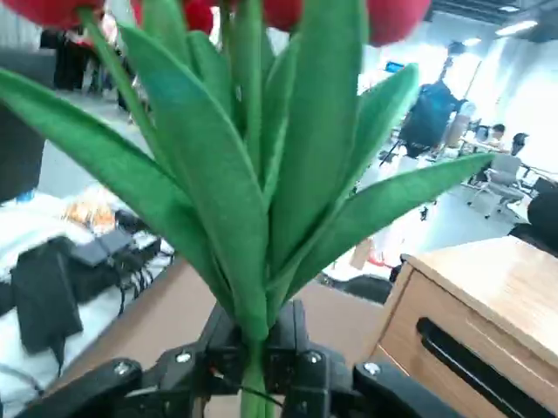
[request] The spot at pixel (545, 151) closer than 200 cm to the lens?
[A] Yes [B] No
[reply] B
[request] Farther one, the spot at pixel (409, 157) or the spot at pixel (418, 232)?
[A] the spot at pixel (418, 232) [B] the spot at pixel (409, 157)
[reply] A
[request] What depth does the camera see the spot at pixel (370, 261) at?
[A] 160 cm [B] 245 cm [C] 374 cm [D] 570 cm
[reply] B
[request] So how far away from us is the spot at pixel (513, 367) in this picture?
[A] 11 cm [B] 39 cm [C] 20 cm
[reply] B
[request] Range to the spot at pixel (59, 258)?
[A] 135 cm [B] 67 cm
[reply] B
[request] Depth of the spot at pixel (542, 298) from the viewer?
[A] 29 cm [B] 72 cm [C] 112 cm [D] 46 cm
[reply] D
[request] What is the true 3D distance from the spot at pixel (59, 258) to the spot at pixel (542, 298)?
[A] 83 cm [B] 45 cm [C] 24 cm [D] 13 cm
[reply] A
